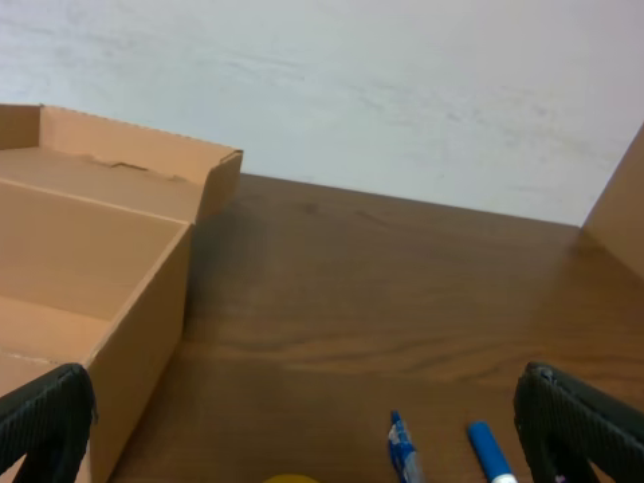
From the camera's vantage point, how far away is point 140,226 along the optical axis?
0.923 feet

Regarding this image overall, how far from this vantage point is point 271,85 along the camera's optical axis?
557mm

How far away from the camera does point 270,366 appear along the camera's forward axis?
0.323m

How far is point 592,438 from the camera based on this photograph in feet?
0.242

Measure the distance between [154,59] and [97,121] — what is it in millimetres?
174

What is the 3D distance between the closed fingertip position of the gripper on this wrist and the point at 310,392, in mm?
230

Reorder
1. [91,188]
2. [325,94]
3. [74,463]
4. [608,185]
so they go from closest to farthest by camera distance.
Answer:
1. [74,463]
2. [91,188]
3. [325,94]
4. [608,185]

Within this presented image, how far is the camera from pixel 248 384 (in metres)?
0.305

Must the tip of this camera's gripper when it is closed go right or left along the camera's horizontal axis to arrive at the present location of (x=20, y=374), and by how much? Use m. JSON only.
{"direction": "left", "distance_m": 0.116}

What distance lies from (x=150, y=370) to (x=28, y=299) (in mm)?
133

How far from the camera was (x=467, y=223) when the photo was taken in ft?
2.092

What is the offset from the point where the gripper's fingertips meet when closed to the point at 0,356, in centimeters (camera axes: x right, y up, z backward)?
(-12.1, -1.1, -6.9)

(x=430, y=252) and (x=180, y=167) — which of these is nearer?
(x=180, y=167)

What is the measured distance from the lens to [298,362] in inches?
13.13

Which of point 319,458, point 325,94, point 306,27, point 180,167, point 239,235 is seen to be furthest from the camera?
point 325,94

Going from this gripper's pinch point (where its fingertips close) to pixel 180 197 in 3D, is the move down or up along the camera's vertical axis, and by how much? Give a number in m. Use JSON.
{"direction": "up", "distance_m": 0.069}

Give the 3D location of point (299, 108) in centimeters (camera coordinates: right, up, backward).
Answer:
(-3.0, 17.7, -57.5)

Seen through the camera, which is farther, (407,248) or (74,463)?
(407,248)

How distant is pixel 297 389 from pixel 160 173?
0.233m

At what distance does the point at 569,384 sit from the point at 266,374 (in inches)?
10.20

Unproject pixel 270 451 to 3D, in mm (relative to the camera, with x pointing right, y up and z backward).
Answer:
(-32, -129, -266)

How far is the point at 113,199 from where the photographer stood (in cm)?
29.0

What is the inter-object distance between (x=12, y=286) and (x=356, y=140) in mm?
441

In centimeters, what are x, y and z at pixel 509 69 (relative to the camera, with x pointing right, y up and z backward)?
(24.5, 22.7, -58.0)

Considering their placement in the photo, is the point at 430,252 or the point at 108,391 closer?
the point at 108,391

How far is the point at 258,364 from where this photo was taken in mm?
323

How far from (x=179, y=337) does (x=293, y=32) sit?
0.393m
